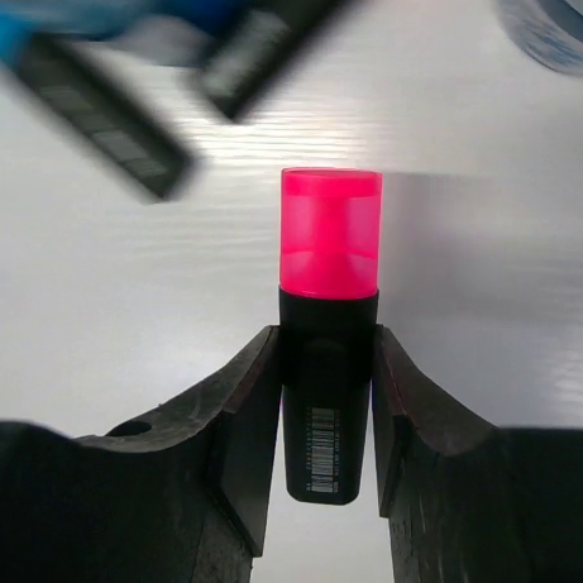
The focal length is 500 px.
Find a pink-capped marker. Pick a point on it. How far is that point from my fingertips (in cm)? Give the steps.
Where the fingertips would meet: at (326, 339), depth ≈ 14.9 cm
Pink-capped marker: at (330, 204), depth ≈ 11.9 cm
Forward = object depth - fingertip depth = 11.9 - 14.9 = -3.0 cm
Right of the fingertips ≈ 0.2 cm
Down from the fingertips ≈ -3.6 cm
Total distance = √(forward² + right² + down²) = √((-3.0)² + 0.2² + (-3.6)²) = 4.7 cm
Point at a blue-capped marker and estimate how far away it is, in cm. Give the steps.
Position in the image: (75, 90)
Edges: (46, 106), (86, 59)
Apparent size = √((86 - 46)² + (106 - 59)²) = 62 px
Physical size ≈ 2.4 cm
Distance from the camera = focal length · physical size / apparent size = 500 · 2.4 / 62 = 19.4 cm
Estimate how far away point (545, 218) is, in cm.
18.2
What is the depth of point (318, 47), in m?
0.182
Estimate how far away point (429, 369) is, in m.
0.201
